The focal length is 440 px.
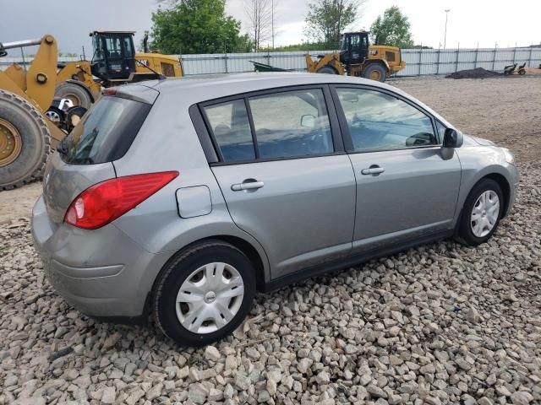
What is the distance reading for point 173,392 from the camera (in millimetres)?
2482

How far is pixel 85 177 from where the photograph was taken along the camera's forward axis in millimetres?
2482

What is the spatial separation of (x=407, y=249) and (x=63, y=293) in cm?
283

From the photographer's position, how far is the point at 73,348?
113 inches

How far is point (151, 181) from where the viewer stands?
97.0 inches

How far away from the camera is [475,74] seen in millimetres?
35031

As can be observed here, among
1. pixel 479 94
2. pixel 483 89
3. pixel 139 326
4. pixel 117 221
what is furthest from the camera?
pixel 483 89

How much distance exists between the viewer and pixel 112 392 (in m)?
2.47

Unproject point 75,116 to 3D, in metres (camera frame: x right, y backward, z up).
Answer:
(-3.82, -8.66, 1.68)

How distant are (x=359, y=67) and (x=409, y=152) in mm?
24761

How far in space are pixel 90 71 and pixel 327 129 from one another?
42.7ft

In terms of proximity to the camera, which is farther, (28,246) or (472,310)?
(28,246)

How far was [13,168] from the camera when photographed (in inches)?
266

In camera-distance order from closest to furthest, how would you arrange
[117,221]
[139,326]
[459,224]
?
[117,221]
[139,326]
[459,224]

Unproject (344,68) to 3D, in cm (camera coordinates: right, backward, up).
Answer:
(451, -2694, 817)

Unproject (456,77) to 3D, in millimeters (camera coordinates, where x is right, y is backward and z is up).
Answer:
(14792, -35062, 9962)

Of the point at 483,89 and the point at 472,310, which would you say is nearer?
the point at 472,310

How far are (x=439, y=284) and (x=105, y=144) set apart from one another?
2.71 m

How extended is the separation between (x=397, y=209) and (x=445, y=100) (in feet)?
55.1

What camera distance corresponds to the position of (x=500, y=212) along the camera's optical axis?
4312mm

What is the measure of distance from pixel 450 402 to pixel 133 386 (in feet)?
5.79

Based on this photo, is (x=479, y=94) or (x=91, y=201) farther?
(x=479, y=94)

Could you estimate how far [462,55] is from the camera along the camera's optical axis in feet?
139
